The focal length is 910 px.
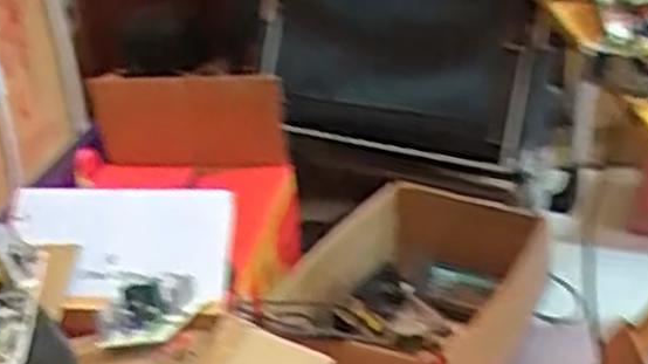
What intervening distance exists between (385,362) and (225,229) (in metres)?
0.241

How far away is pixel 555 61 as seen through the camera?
1.235m

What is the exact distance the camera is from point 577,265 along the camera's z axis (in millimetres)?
1549

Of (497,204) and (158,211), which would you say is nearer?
(158,211)

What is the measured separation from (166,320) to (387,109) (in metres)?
0.586

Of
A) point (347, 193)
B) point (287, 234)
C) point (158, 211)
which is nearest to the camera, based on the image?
point (158, 211)

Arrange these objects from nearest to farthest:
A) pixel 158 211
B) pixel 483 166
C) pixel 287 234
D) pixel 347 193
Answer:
pixel 158 211 < pixel 287 234 < pixel 483 166 < pixel 347 193

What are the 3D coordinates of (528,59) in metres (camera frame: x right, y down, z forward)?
(0.270, -0.162, 1.225)

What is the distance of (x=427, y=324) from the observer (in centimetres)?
128.5

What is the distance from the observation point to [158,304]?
3.044 ft

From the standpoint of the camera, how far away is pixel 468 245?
132.2cm

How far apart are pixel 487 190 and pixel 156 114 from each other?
0.504 metres

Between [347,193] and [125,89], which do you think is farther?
[347,193]

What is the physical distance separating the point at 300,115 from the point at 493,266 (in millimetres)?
388

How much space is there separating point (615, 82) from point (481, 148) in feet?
1.767

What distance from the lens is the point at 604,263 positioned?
4.943 ft

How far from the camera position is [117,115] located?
49.65 inches

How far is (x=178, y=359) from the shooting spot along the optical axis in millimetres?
850

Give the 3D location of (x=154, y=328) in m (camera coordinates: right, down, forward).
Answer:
(-0.165, 0.143, 0.878)

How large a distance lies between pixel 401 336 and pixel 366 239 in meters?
0.169

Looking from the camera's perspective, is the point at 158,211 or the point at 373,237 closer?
the point at 158,211

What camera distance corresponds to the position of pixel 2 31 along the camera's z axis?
3.608 ft

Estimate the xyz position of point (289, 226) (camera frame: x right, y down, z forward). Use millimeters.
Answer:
(-46, 59, 1201)
